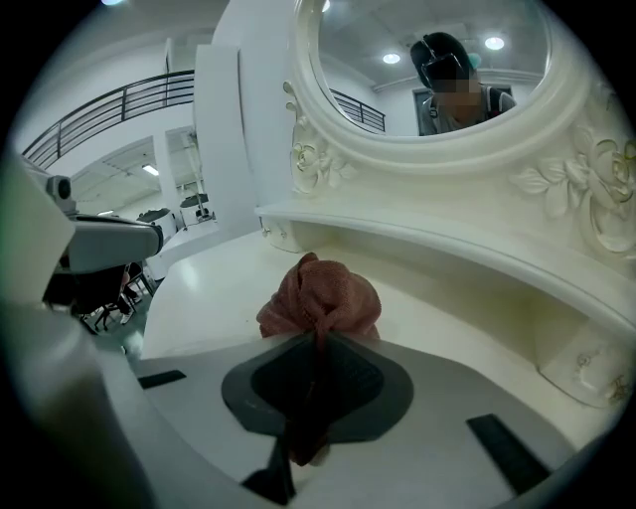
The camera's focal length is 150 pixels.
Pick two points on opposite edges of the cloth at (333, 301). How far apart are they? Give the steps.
Actual span ≈ 8.6 cm
Edges: (274, 293), (380, 308)
Span in the image = sqrt((380 - 274)^2 + (308 - 293)^2) = 107 px
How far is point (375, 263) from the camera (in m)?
0.224
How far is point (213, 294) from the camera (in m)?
0.207
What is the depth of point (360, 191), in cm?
25.3
